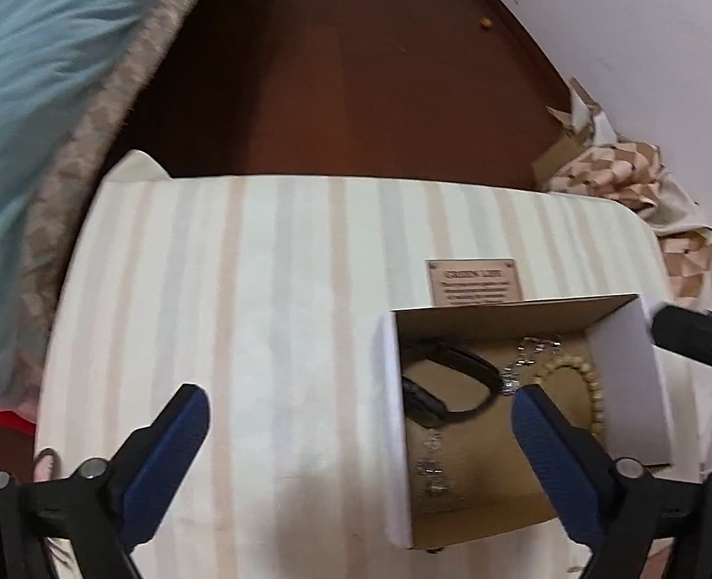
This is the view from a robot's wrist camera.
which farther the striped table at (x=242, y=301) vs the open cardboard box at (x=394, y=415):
The striped table
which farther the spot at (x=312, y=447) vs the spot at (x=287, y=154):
The spot at (x=287, y=154)
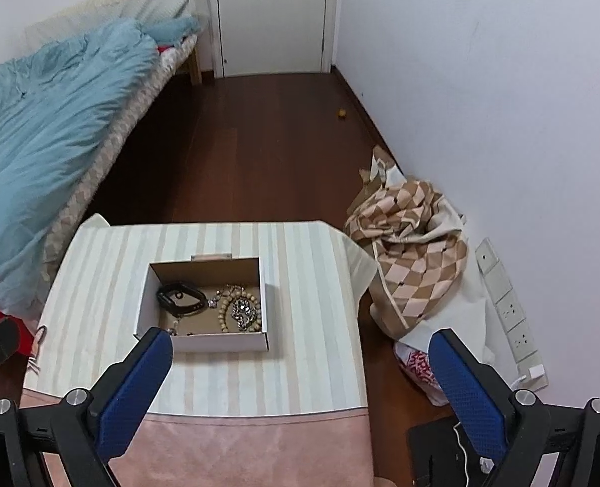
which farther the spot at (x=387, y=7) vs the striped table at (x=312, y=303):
The spot at (x=387, y=7)
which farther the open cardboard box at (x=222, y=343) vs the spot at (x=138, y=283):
The spot at (x=138, y=283)
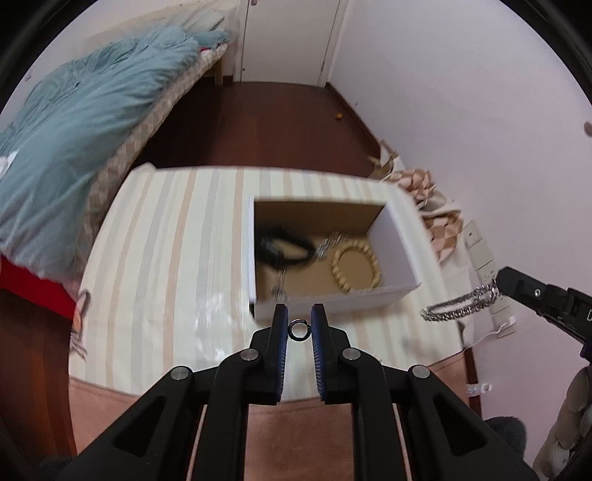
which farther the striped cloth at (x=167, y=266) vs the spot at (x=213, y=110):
The spot at (x=213, y=110)
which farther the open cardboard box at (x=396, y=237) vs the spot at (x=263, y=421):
The open cardboard box at (x=396, y=237)
